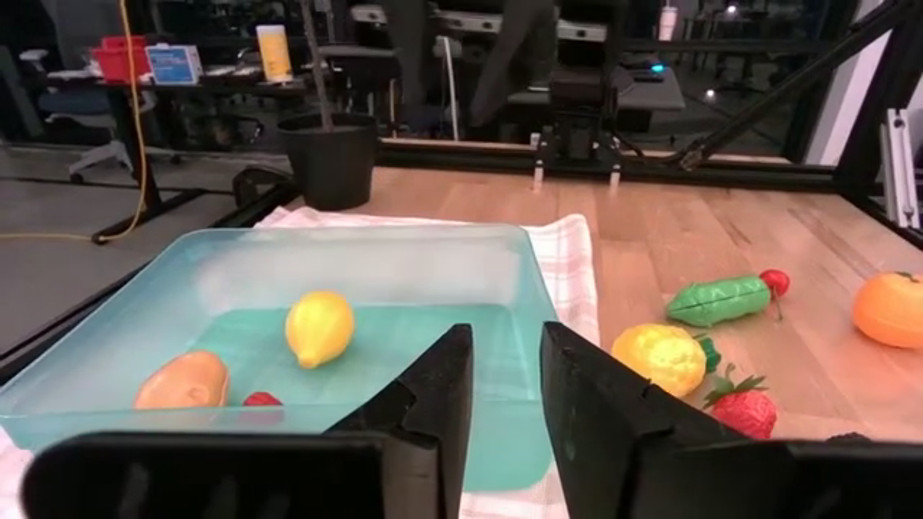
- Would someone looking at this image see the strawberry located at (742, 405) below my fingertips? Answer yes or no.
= yes
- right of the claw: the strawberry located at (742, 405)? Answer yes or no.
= yes
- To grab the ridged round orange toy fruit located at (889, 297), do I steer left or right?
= right
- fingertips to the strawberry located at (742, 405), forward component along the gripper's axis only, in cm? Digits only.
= 11.5
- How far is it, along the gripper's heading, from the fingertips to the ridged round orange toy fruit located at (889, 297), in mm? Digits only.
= 204
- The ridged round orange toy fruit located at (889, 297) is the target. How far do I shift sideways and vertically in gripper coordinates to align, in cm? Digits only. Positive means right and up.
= [28.9, -7.9]
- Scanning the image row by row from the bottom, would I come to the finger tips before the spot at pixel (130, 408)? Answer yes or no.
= no
